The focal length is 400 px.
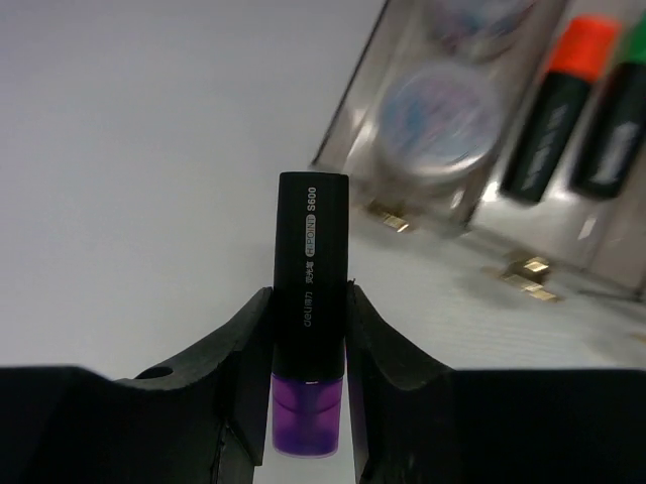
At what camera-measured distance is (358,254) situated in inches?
9.70

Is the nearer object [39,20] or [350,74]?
[350,74]

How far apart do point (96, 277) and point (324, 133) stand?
0.184m

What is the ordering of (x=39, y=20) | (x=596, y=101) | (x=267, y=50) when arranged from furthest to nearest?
(x=39, y=20) > (x=267, y=50) > (x=596, y=101)

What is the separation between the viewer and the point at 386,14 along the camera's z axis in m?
0.250

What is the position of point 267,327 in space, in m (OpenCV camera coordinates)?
(-0.016, 0.023, 0.109)

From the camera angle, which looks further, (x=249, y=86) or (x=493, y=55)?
(x=249, y=86)

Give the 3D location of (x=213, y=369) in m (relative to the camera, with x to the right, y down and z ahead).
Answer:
(-0.021, 0.023, 0.074)

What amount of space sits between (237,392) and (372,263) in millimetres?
176

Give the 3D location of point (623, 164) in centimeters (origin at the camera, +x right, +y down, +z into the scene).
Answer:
(16.1, -4.3, 21.3)

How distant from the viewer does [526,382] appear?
32 mm

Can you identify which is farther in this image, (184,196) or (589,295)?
(184,196)

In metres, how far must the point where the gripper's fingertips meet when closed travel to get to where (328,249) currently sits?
0.020

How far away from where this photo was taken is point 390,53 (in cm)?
24.8

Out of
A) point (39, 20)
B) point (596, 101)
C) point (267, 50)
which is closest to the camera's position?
point (596, 101)

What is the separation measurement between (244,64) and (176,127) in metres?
0.063

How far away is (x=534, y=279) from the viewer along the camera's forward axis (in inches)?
7.44

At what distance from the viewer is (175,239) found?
0.265m

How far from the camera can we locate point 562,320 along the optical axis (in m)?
0.226

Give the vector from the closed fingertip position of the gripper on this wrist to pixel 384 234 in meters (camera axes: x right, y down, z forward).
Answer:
(0.041, -0.026, 0.095)

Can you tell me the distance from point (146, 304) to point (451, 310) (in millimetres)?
197

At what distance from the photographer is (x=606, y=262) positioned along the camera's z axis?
22.4cm

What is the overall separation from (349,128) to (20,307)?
26.3cm

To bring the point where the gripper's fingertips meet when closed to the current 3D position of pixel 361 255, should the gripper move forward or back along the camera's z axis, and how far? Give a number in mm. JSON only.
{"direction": "forward", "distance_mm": 97}

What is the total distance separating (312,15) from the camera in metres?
0.258

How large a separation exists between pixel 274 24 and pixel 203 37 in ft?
0.163

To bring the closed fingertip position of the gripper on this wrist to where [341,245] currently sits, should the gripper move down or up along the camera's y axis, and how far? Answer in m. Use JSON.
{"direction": "up", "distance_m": 0.019}
